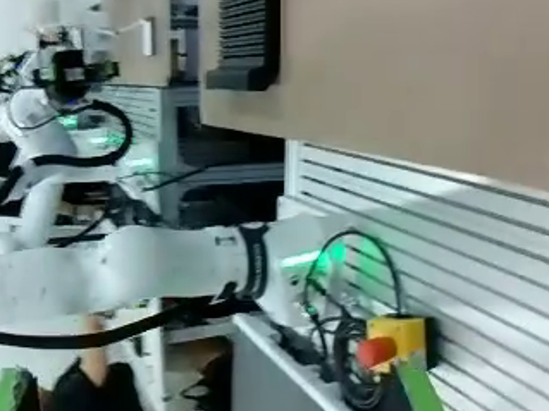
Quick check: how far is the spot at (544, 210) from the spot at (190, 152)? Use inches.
About 64.8 in, straight-line.
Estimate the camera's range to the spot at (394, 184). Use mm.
About 880 mm.
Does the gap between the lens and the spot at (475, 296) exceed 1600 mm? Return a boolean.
false
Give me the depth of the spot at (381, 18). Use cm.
Estimated at 63.7 cm.
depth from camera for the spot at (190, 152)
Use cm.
215.8 cm, roughly.
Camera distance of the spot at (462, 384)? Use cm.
Depth: 76.1 cm.
